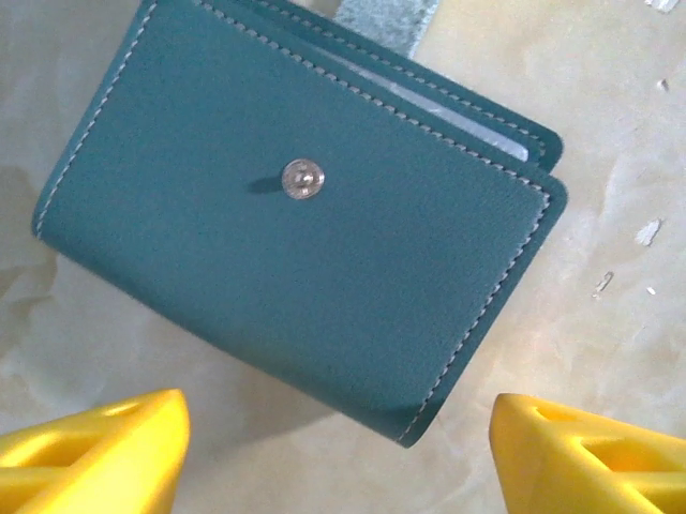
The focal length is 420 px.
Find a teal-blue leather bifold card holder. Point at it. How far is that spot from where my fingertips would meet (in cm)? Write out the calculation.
Where the fingertips would meet: at (339, 414), depth ≈ 9.4 cm
Teal-blue leather bifold card holder: at (317, 203), depth ≈ 9.3 cm
Forward = object depth - fingertip depth = 9.3 - 9.4 = -0.1 cm
Right of the fingertips ≈ -0.5 cm
Down from the fingertips ≈ -4.7 cm
Distance = √(forward² + right² + down²) = √((-0.1)² + (-0.5)² + (-4.7)²) = 4.7 cm
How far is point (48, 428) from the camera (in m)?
0.07
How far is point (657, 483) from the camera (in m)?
0.06
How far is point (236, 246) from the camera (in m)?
0.10
